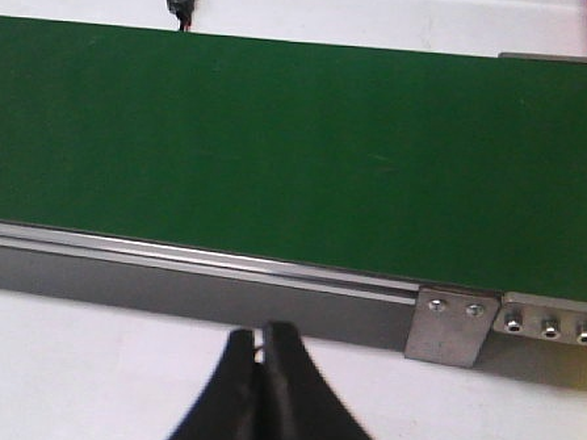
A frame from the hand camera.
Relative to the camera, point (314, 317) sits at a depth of 32.4 centimeters.
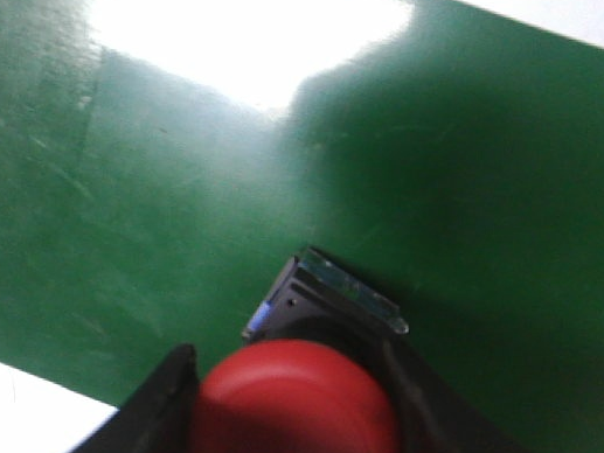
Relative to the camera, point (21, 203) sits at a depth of 17.7 centimeters.
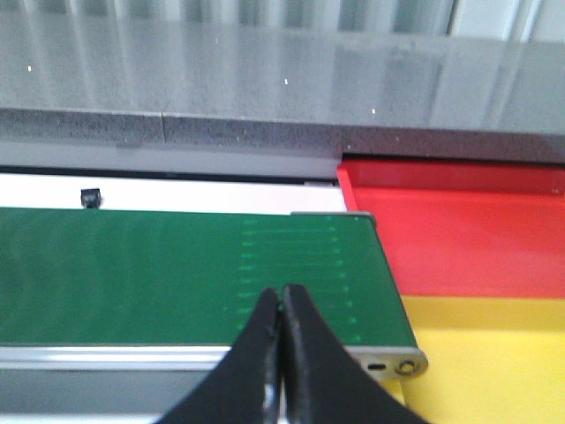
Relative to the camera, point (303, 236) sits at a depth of 36.9 centimeters.
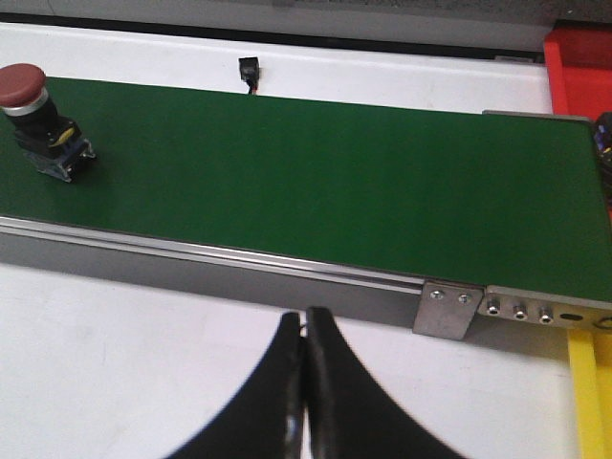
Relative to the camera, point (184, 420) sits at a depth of 30.5 centimeters.
